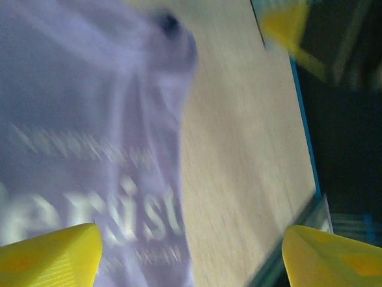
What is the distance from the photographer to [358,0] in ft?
0.51

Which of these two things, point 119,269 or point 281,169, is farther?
point 281,169

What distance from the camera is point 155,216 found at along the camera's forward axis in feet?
0.75

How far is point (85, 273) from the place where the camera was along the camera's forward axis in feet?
0.27

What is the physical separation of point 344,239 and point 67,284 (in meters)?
0.08

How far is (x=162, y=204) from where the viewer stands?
0.24 metres

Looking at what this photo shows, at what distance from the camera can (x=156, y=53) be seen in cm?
25.5

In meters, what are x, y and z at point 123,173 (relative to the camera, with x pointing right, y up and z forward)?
(-0.055, -0.024, 0.205)

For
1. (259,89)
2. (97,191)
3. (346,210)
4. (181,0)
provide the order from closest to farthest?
(97,191), (181,0), (259,89), (346,210)

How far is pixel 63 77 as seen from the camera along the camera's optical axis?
169 millimetres

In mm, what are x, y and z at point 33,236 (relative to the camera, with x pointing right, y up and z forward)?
(-92, -54, 144)

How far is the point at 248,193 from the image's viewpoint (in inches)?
15.06

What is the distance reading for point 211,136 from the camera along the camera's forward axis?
331 millimetres

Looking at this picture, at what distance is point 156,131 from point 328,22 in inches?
6.59

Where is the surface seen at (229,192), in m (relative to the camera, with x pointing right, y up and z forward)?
(0.052, -0.066, 0.346)

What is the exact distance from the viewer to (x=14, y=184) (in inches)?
5.55

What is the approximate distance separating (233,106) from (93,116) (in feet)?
0.80

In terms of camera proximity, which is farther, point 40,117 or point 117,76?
point 117,76

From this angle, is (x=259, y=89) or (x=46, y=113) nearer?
(x=46, y=113)

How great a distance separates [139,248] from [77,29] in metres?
0.18

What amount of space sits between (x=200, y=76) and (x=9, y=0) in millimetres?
217

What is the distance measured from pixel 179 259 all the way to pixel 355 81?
209mm

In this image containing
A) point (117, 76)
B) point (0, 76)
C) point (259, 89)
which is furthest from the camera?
point (259, 89)
